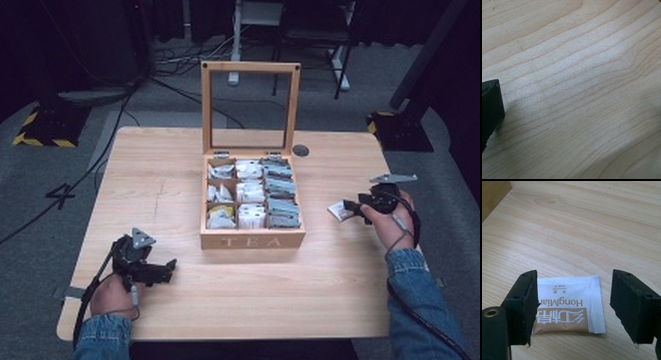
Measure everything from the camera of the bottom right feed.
closer to viewer the tea sachet near column 569, row 305 vs the surface at column 486, row 317 = surface at column 486, row 317
the surface at column 640, row 290 depth value (m) = 0.075
farther from camera (the surface at column 552, row 311 vs the surface at column 484, row 261) = surface at column 484, row 261
straight-line distance the tea sachet near column 569, row 305 to the surface at column 640, row 290 (m) = 0.074
the surface at column 504, row 287 to the surface at column 639, row 348 depth separation (m) = 0.025
